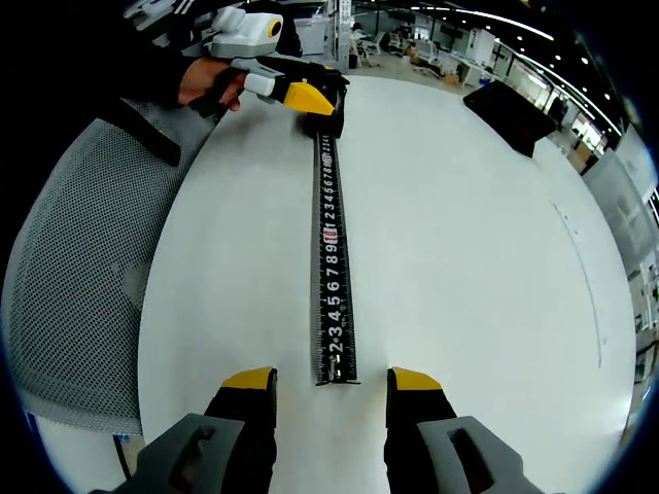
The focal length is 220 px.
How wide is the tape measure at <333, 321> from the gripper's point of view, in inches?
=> 1.0 inches
